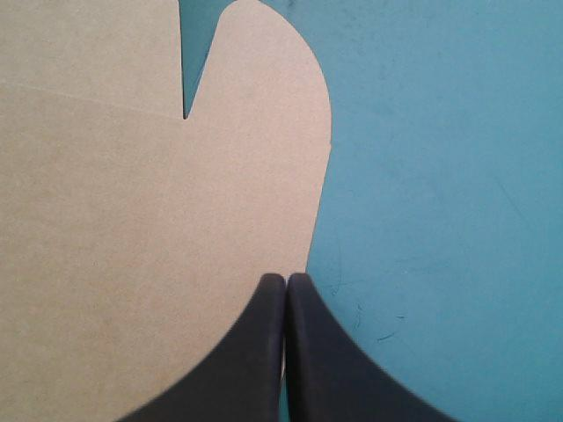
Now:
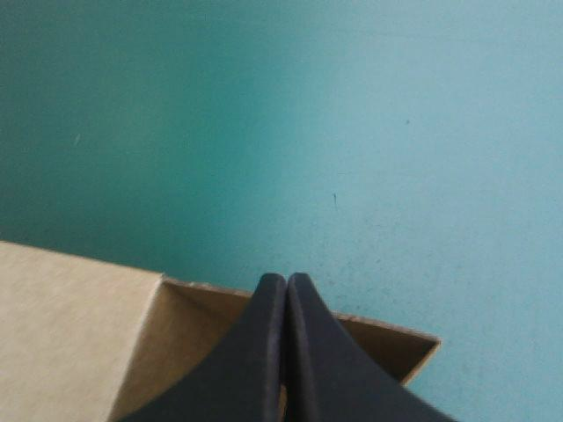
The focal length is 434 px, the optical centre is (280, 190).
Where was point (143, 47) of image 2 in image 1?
out of view
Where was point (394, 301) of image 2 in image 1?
out of view
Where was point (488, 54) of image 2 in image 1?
out of view
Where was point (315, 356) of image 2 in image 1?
on the gripper
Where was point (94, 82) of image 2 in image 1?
out of view
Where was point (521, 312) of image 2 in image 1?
out of view
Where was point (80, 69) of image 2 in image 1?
out of view
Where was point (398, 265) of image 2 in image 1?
out of view
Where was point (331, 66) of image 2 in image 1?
out of view
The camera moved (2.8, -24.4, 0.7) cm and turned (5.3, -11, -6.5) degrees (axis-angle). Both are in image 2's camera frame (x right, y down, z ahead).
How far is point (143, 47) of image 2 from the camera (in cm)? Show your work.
Same point in image 1: out of view, so can't triangulate
Estimated depth ≈ 44.4 cm
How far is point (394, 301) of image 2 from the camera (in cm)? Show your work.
Same point in image 1: out of view, so can't triangulate
Estimated depth ≈ 32.3 cm
